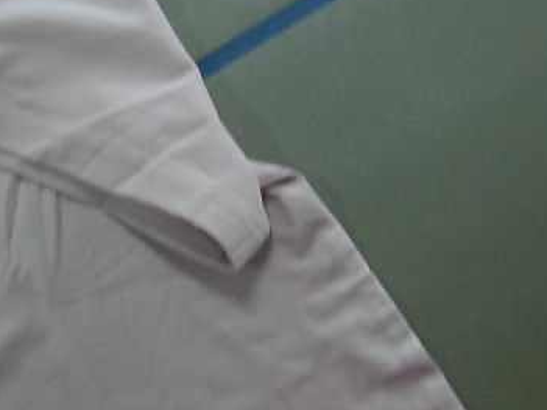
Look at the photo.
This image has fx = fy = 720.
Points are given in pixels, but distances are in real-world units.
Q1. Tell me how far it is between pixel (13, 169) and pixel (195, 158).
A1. 3.5 inches

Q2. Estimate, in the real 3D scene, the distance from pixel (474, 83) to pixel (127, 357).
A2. 7.2 inches

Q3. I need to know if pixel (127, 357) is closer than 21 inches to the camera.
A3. yes

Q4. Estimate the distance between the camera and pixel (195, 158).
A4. 11.6 inches

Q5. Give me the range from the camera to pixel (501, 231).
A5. 11.3 inches

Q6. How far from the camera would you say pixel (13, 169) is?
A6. 12.7 inches

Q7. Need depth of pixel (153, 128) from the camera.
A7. 11.7 inches

